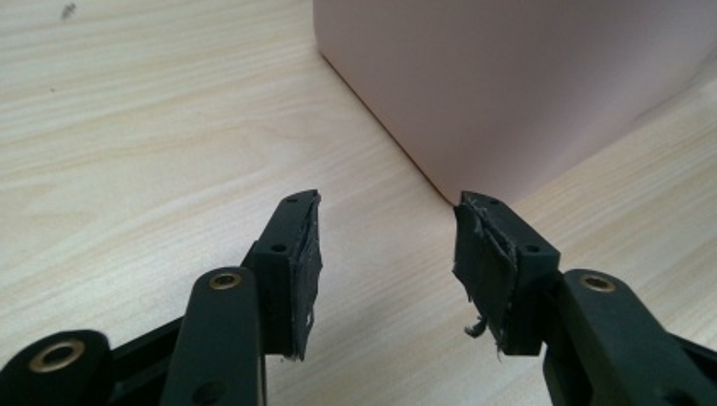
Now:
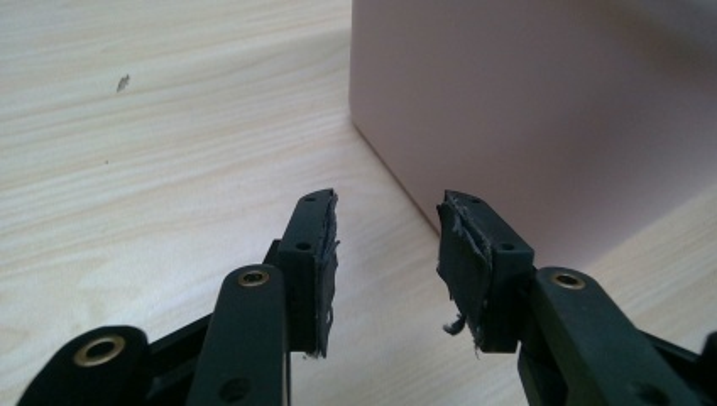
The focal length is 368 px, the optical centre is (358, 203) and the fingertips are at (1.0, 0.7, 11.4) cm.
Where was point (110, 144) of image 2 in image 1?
[57, 72]
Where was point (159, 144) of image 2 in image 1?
[111, 72]
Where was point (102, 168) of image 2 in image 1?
[48, 96]
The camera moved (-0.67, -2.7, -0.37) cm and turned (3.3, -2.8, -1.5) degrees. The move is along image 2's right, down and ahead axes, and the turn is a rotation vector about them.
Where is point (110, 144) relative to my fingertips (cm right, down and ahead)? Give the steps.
Same point in image 1: (57, 72)
Lens distortion: small
Corrected for the turn = (57, 72) rotated by (-3.3, 2.8, 1.5) degrees = (94, 93)
Disparity in y = 93 - 144 = -51 px
Pixels from centre = 93 - 203 = -110 px
Depth = (focal length * move down - pixels from centre * move ahead) / disparity = (368 * (-2.7) - (-110) * (-0.37)) / (-51) = (-993.6 - 40.7) / (-51) = -1034.3 / (-51) = 20.3 cm
Right of the camera = (x - centre x) * depth / focal length = (110 - 358) * 20.3 / 368 = -13.7 cm
Down from the camera = (y - centre y) * depth / focal length = (144 - 203) * 20.3 / 368 = -3.3 cm
From the fingertips = (right, down, depth) - fingertips = (-13.7, -3.3, 20.3) - (1.0, 0.7, 11.4) = (-14.7, -4.0, 8.9) cm
Would closing now pinch that exact spot? no
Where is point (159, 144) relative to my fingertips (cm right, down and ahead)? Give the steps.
Same point in image 1: (111, 72)
Lens distortion: small
Corrected for the turn = (111, 72) rotated by (-3.3, 2.8, 1.5) degrees = (144, 93)
Disparity in y = 93 - 144 = -51 px
Pixels from centre = 93 - 203 = -110 px
Depth = (focal length * move down - pixels from centre * move ahead) / disparity = (368 * (-2.7) - (-110) * (-0.37)) / (-51) = (-993.6 - 40.7) / (-51) = -1034.3 / (-51) = 20.3 cm
Right of the camera = (x - centre x) * depth / focal length = (159 - 358) * 20.3 / 368 = -11.0 cm
Down from the camera = (y - centre y) * depth / focal length = (144 - 203) * 20.3 / 368 = -3.3 cm
From the fingertips = (right, down, depth) - fingertips = (-11.0, -3.3, 20.3) - (1.0, 0.7, 11.4) = (-12.0, -4.0, 8.9) cm
Would closing now pinch that exact spot? no
